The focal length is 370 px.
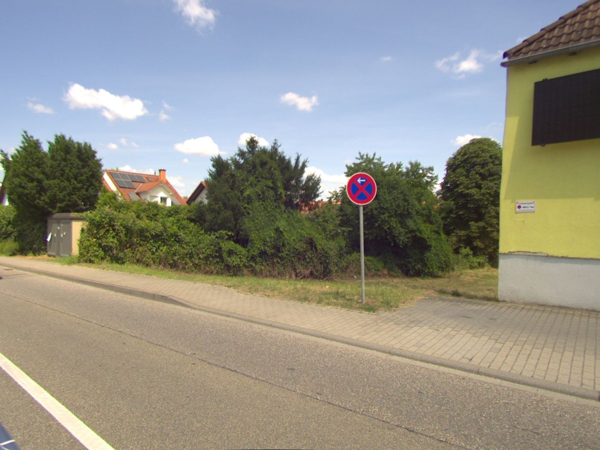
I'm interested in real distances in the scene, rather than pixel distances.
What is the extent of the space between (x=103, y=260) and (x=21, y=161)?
30.8ft

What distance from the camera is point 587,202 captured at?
654 centimetres

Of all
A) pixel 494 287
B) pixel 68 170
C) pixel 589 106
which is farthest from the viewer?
pixel 494 287

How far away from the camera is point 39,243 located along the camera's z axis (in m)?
19.1

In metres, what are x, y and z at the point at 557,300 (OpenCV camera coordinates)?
(4.45, 1.28, 6.83)

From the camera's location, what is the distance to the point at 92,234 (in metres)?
14.8

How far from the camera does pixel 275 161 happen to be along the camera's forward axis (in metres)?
22.6

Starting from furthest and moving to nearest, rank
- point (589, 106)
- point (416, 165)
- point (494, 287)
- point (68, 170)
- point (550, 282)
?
point (416, 165) → point (494, 287) → point (68, 170) → point (550, 282) → point (589, 106)

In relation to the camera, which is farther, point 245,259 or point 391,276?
point 391,276

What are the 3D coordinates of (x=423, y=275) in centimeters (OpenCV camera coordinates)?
(867, 347, 2713)

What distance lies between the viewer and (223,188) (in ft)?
70.9

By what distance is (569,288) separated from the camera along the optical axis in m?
6.74

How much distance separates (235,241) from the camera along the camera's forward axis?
70.4ft

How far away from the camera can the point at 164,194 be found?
41747mm

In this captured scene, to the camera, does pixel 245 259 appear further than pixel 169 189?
No

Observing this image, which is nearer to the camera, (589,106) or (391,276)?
(589,106)

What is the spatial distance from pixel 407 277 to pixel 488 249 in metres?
13.0

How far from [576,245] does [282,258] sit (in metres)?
15.2

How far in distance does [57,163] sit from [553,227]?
20.5 meters

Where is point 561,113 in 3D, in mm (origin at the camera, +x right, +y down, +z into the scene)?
(4350, -1804, 6560)

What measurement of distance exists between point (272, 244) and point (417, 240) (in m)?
12.2

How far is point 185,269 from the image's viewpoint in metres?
17.8

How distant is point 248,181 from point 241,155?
173 cm
